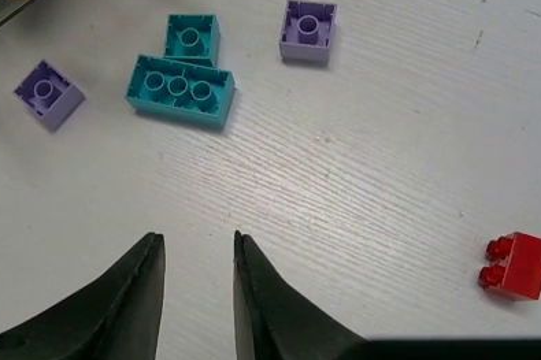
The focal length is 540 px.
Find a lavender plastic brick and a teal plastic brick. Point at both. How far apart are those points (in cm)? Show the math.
Lavender plastic brick: pixel (48, 93), depth ≈ 36.9 cm
Teal plastic brick: pixel (191, 93), depth ≈ 33.8 cm
Difference in the image plane ≈ 10.0 cm
Depth difference = 36.9 − 33.8 = 3.1 cm
Straight-line distance = √(difference in the image plane² + depth difference²) = √(10.0² + 3.1²) = 10.5 cm
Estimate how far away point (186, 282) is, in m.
0.334
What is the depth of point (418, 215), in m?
0.321
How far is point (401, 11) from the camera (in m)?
0.351
